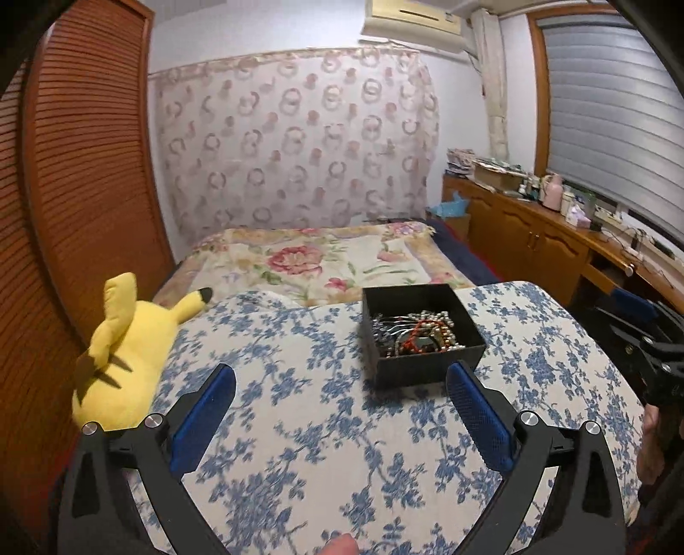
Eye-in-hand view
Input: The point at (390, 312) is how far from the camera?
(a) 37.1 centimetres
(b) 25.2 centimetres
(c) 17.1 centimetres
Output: a
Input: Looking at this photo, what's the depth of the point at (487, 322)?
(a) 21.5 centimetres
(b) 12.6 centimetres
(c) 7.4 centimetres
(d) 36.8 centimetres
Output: d
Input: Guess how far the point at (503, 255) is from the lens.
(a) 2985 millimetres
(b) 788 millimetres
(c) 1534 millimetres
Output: c
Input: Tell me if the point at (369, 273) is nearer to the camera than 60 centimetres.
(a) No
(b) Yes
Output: a
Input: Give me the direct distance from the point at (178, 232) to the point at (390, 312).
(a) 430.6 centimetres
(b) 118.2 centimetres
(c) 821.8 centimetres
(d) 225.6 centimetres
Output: d
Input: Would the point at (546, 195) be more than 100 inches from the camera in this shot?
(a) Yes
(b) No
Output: b
